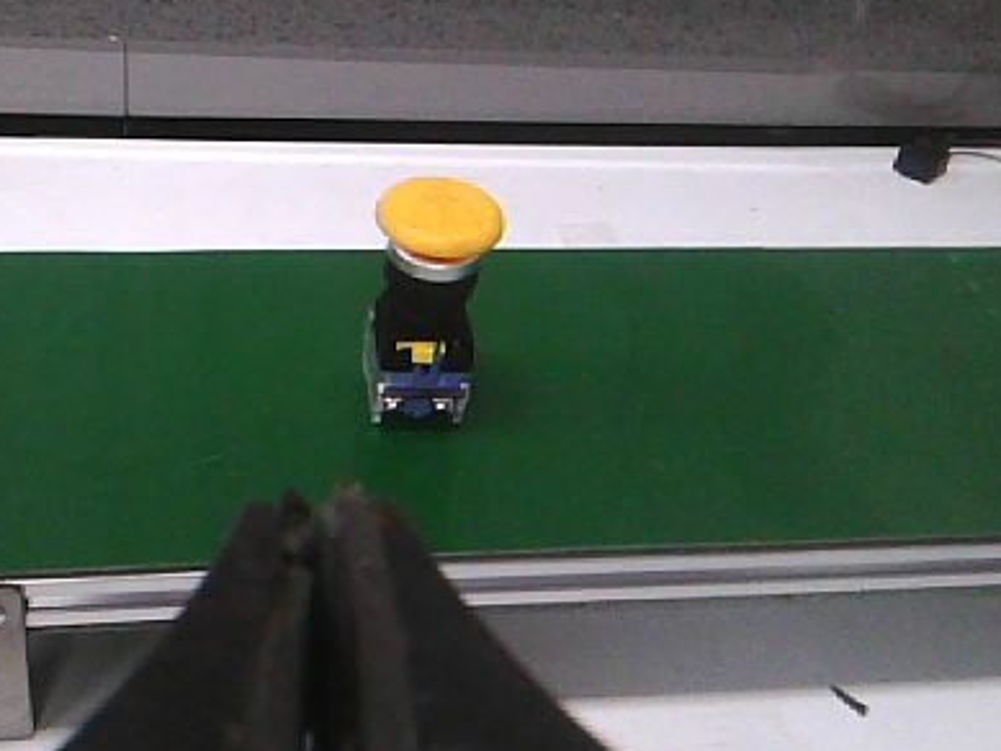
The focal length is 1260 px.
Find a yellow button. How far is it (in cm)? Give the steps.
Pixel: (436, 217)
Endpoints: (379, 218), (503, 218)
Size in pixels = 503 - 379 = 124 px
Real size ≈ 3.6 cm
Depth = focal length × real size / size in pixels = 1260 × 3.6 / 124 = 36.6 cm
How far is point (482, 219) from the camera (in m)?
0.37
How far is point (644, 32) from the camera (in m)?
0.64
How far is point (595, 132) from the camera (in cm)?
69.2
